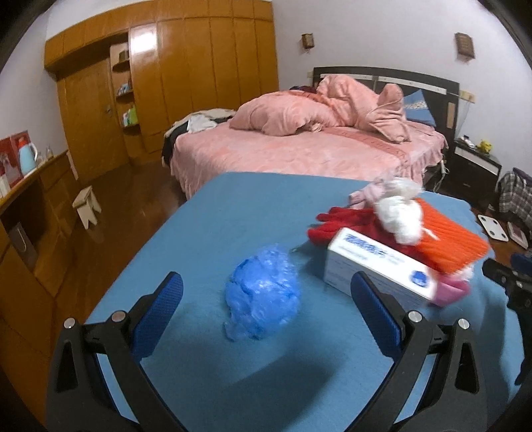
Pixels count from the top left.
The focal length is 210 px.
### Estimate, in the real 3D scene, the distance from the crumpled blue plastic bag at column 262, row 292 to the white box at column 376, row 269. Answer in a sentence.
From the crumpled blue plastic bag at column 262, row 292 to the white box at column 376, row 269 it is 0.094 m.

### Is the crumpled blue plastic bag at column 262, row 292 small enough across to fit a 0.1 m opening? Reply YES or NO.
YES

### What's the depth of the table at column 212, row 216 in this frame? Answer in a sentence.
The table at column 212, row 216 appears at a camera distance of 0.320 m.

